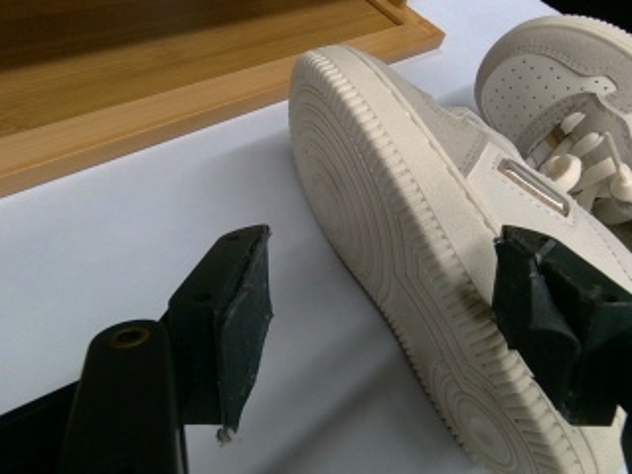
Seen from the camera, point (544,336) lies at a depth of 3 in.
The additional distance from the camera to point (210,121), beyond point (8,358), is 3 in.
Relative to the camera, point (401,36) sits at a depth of 10 in.
